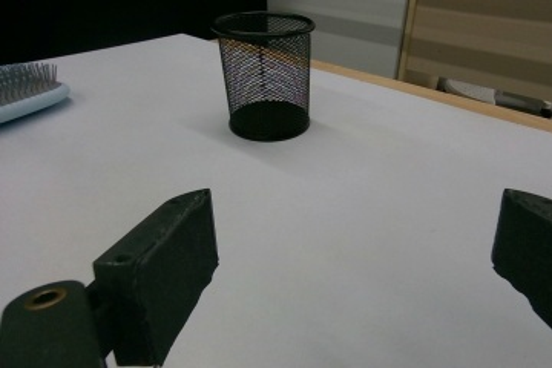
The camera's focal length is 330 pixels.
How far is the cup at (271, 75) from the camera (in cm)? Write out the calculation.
Actual span ≈ 7.5 cm
Opposite edges: (224, 75), (308, 75)
Span in the image = 308 - 224 = 84 px
Depth = focal length * actual span / span in the image = 330 * 7.5 / 84 = 29.5 cm
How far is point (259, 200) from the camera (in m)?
0.247
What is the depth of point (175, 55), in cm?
52.6
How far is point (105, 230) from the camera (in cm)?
21.6
